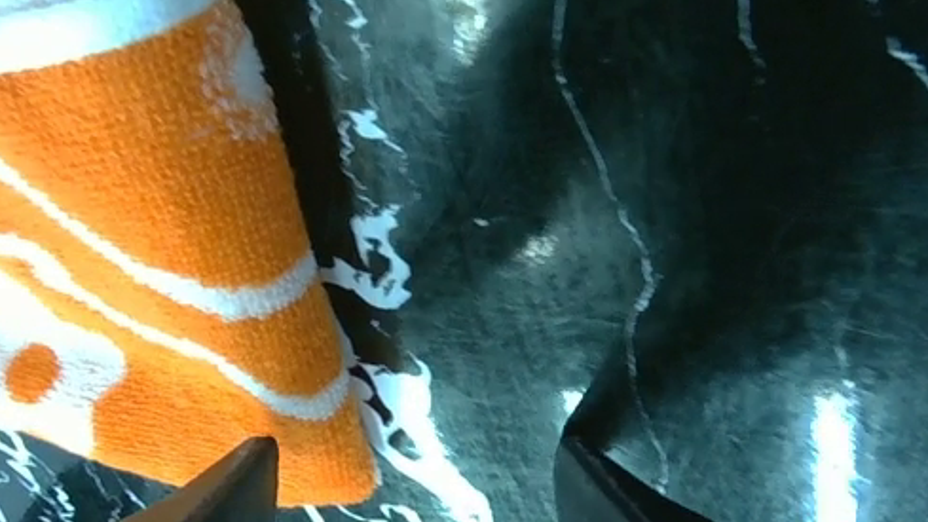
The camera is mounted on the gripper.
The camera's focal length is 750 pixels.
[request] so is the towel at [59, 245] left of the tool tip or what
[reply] yes
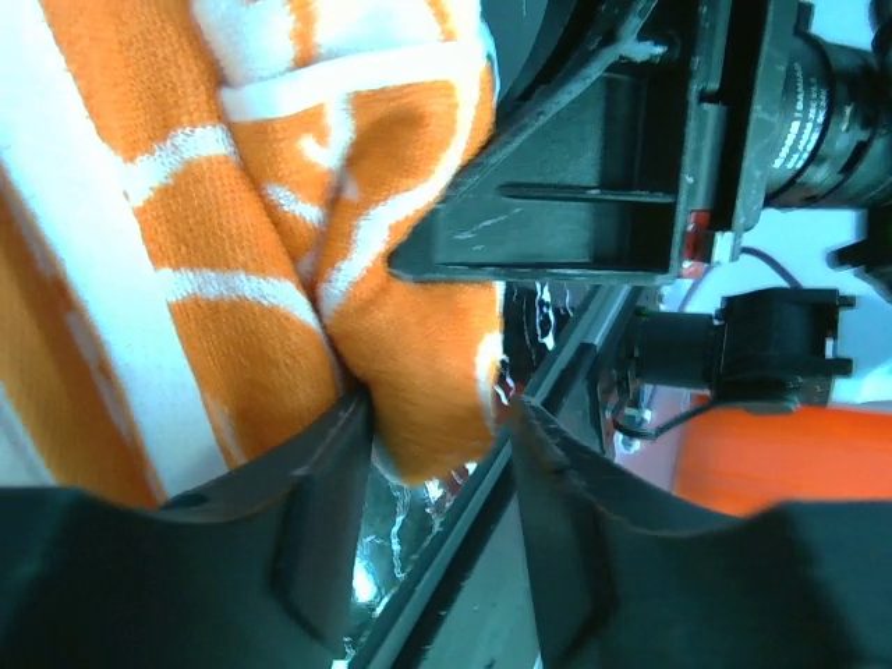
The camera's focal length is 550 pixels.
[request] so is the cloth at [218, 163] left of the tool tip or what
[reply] yes
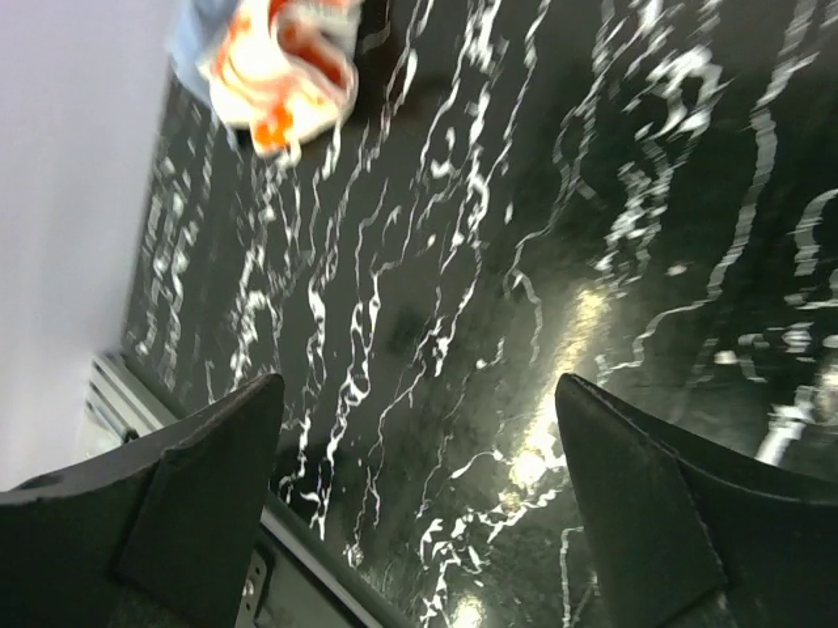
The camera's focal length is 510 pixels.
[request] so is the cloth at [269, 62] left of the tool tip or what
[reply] yes
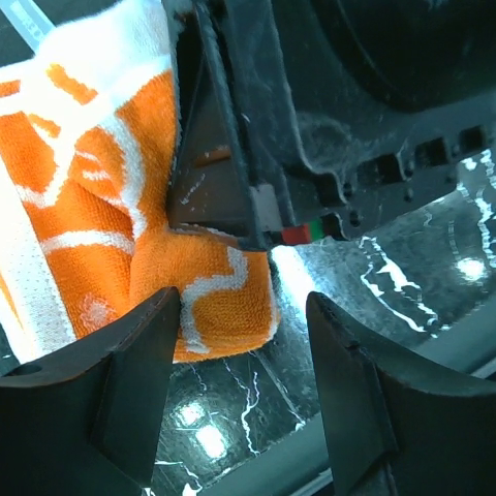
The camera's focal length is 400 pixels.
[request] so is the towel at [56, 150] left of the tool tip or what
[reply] yes
